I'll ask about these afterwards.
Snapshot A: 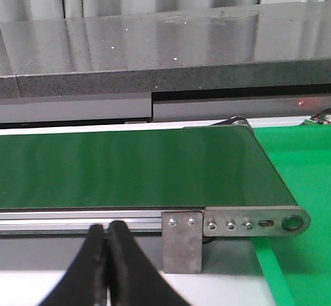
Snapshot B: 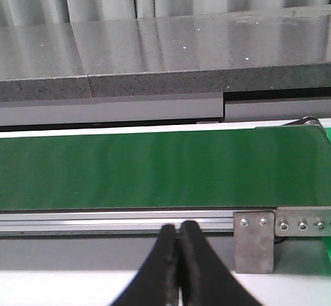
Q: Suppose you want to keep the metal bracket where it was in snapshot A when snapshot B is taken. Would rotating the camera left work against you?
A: yes
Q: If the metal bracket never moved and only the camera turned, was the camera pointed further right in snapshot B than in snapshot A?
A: no
